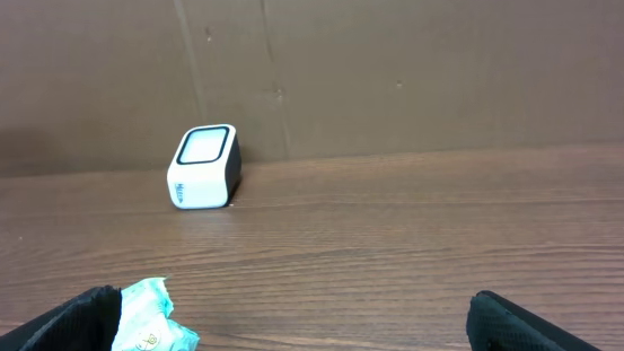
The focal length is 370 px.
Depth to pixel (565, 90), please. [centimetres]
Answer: 53.5 centimetres
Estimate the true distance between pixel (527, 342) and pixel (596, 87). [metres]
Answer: 0.598 metres
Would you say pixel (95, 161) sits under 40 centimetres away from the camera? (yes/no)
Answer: no
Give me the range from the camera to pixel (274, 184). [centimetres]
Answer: 57.3 centimetres
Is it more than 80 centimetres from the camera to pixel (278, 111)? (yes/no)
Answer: no
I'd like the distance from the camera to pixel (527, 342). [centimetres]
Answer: 7.4 centimetres
